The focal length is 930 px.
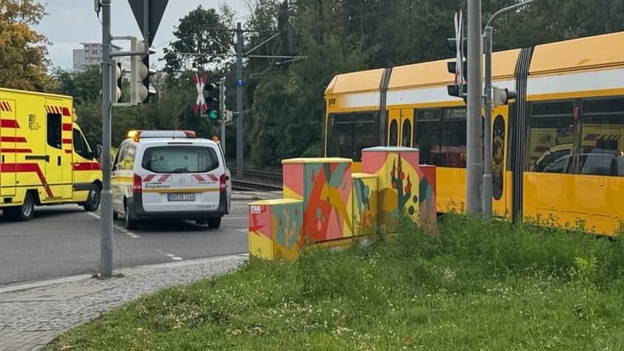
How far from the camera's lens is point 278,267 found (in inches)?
423

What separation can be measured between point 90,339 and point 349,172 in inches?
213

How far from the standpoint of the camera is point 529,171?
50.5 ft

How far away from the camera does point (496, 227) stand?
11.5 metres

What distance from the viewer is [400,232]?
12.2 m

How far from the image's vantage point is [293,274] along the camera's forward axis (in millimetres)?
10021

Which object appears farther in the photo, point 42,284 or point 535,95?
point 535,95

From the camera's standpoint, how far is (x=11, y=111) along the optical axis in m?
20.3

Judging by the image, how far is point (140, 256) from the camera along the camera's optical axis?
48.5 feet

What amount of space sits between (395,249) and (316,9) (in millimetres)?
44183

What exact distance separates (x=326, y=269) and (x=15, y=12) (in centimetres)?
4775

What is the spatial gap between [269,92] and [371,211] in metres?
37.5

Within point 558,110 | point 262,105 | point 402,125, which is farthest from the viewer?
point 262,105

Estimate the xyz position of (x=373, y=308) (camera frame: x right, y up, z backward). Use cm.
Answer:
(56, -119, -836)

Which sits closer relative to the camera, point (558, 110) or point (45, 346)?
point (45, 346)

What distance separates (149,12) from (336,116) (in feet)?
36.4

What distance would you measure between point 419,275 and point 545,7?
124 feet

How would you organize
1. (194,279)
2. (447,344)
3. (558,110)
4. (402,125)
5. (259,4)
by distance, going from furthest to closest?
(259,4)
(402,125)
(558,110)
(194,279)
(447,344)

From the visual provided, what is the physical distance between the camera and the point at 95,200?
23.4m

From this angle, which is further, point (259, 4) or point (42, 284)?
point (259, 4)

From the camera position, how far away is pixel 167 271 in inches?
498

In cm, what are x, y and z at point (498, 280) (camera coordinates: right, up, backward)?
(194, -110, -959)

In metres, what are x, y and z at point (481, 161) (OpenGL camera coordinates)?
(2.96, 0.25, -16.03)
